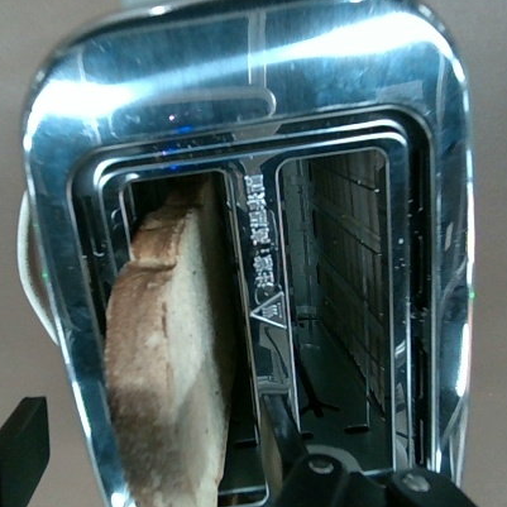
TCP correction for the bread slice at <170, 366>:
right: 0.6 centimetres / up: 2.7 centimetres
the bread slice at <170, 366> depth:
13.5 centimetres
